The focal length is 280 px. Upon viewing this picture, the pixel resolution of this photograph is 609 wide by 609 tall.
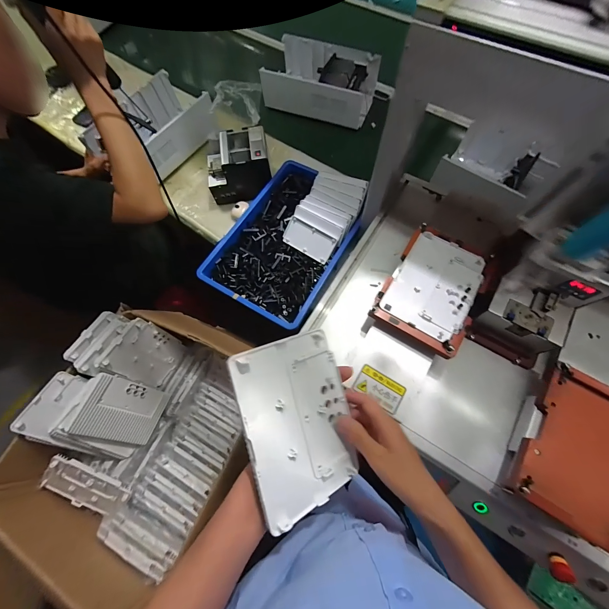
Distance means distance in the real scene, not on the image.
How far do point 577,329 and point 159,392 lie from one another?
924 millimetres

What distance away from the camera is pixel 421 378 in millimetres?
495

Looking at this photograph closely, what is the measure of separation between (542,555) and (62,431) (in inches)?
35.27

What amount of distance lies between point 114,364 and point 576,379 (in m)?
0.891

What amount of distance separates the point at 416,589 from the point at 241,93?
1.032 m

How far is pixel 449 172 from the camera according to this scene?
73.1 cm

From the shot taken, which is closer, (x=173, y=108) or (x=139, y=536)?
(x=139, y=536)

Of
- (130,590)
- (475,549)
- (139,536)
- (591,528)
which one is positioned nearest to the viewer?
(475,549)

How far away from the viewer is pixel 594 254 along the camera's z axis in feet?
1.011

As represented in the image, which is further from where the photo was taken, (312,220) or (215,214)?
(215,214)

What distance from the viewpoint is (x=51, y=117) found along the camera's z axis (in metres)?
1.036

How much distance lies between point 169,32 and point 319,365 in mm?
1644

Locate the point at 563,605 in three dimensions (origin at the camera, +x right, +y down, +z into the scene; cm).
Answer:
(57.9, 67.2, 62.5)

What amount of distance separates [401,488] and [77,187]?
33.02 inches

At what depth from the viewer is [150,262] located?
3.196 ft

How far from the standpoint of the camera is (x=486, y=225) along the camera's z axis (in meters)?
0.583

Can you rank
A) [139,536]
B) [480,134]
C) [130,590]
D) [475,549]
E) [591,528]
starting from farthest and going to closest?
[480,134], [139,536], [130,590], [591,528], [475,549]

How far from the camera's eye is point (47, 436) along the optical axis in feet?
1.942

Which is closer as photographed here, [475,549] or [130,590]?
[475,549]

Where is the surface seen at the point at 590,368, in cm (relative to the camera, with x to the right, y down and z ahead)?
(50.8, 11.4, 49.8)

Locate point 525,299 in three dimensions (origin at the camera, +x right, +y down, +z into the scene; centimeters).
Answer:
(38.0, -0.9, 48.1)

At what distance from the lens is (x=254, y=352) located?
0.302 meters

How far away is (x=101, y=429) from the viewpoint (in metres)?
0.635
